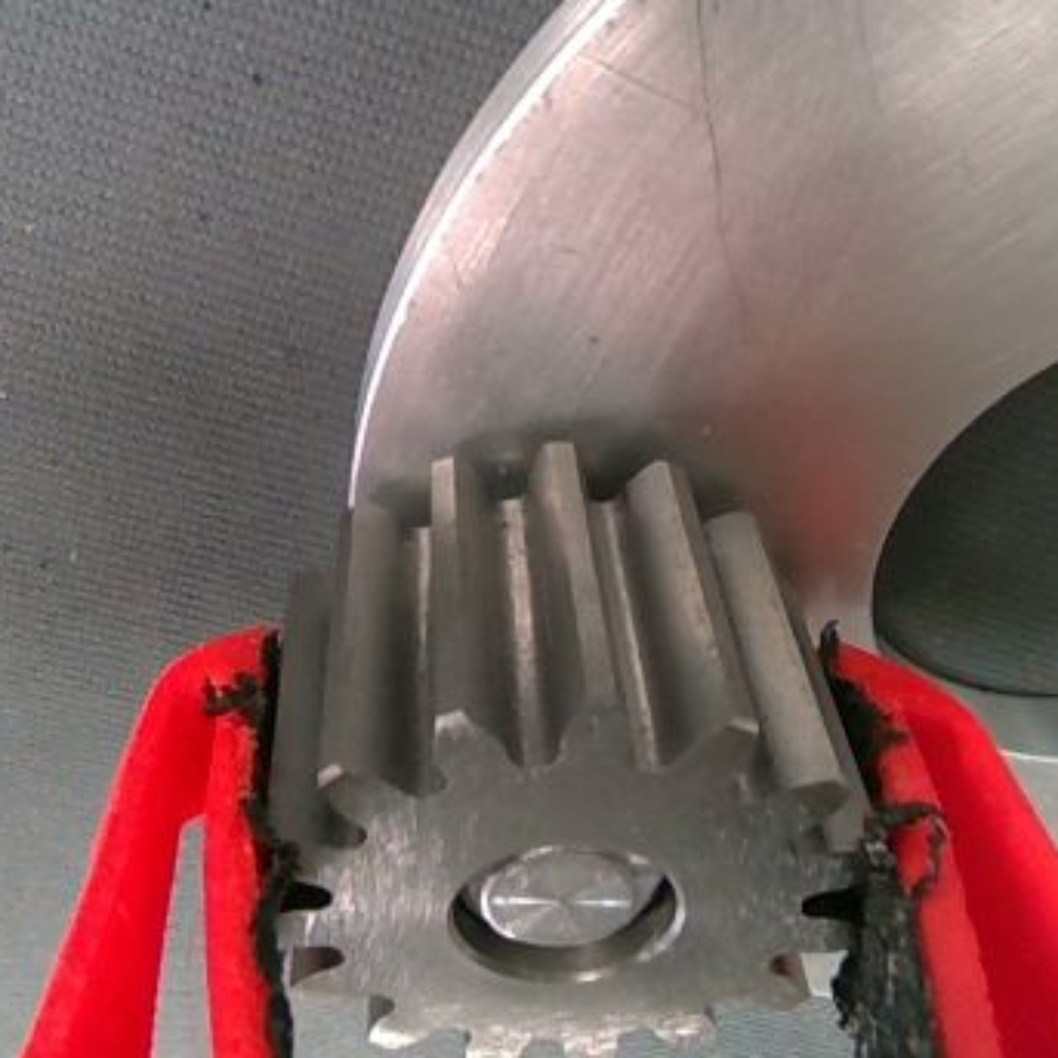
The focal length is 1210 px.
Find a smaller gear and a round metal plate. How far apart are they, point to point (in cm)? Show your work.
Smaller gear: at (572, 794), depth ≈ 7.5 cm
Round metal plate: at (991, 69), depth ≈ 7.9 cm
Offset in the image plane ≈ 5.4 cm
Depth offset = 7.9 − 7.5 = 0.4 cm
Total distance = √(offset in the image plane² + depth offset²) = √(5.4² + 0.4²) = 5.4 cm
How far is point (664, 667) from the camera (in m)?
0.08
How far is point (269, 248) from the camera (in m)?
0.09
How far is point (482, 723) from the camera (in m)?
0.07
